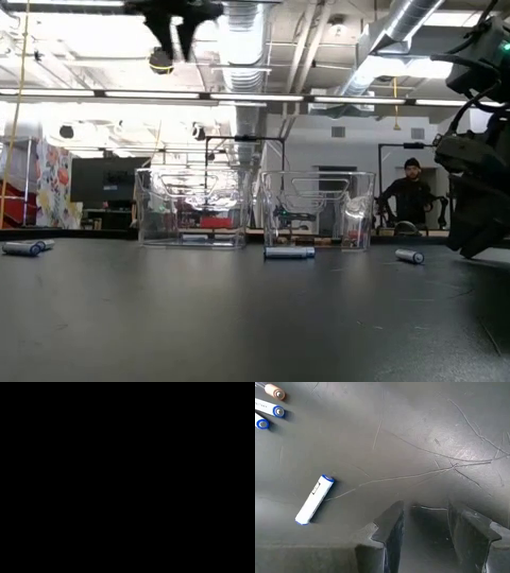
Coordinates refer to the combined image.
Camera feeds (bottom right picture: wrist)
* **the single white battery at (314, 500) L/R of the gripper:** left
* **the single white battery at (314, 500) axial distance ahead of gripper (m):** 0.02
